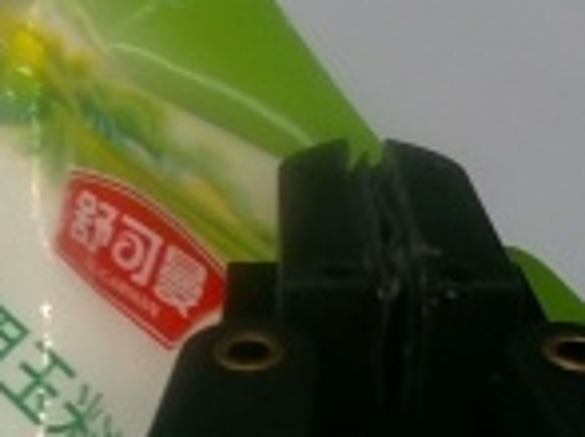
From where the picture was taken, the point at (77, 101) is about 16.4 centimetres away.
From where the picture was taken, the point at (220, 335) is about 7.6 centimetres away.
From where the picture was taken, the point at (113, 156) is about 16.2 centimetres away.
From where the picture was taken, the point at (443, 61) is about 32.0 centimetres away.
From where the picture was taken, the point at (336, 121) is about 13.2 centimetres away.
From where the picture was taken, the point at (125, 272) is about 16.2 centimetres away.
